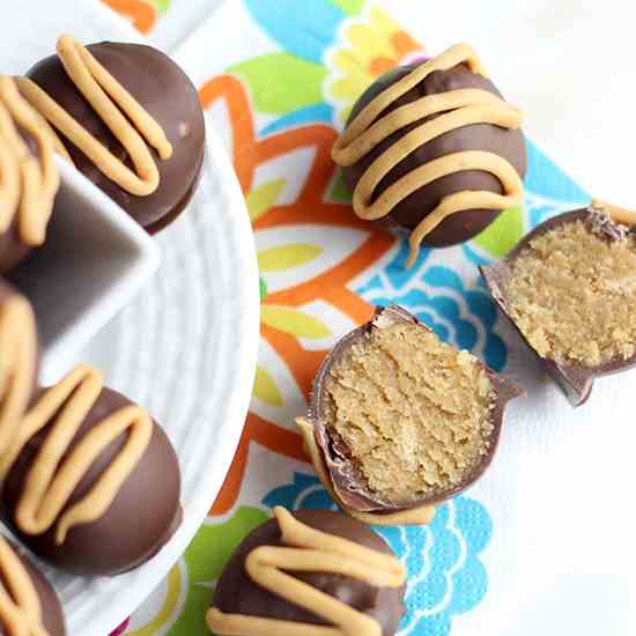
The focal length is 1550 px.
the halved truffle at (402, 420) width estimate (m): 0.032
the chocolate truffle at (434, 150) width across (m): 0.030
